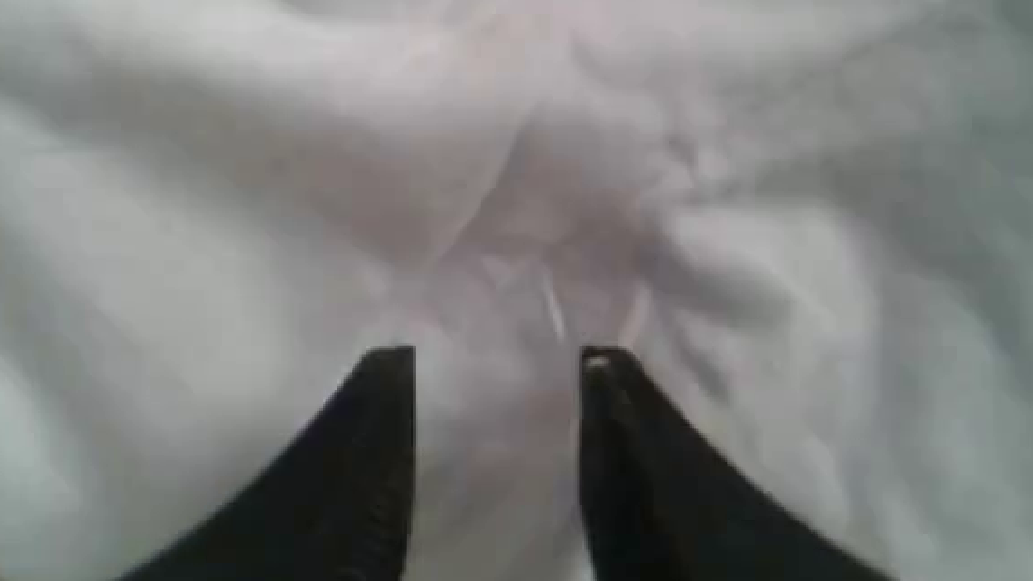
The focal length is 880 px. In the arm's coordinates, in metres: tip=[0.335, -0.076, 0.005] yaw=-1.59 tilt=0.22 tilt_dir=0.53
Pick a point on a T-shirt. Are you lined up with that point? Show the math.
T-shirt: pixel (191, 145)
Spot straight below the gripper: (522, 337)
Gap right in the image: about -0.057 m
Gap up in the image: about 0.031 m
Image right, in the arm's axes = (cos(yaw), sin(yaw)) = (cos(-1.59), sin(-1.59)) = (-0.019, -1.000)
Image up, in the arm's axes = (-sin(yaw), cos(yaw)) = (1.000, -0.019)
Move = gap right * image right + gap up * image up = -0.057 * (-0.019, -1.000) + 0.031 * (1.000, -0.019) = (0.032, 0.056) m
Goal = tip + move = (0.335, -0.076) + (0.032, 0.056) = (0.367, -0.020) m
Distance to move = sqrt(0.032^2 + 0.056^2) = 0.064 m
Lined up (within 0.02 m)? 0.064 >= 0.02, so no
